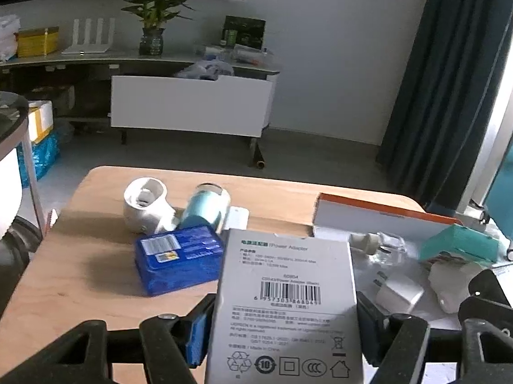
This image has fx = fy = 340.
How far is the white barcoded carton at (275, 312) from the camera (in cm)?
12.7
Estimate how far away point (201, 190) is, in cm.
39.2
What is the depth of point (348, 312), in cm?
12.4
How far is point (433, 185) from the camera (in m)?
1.34
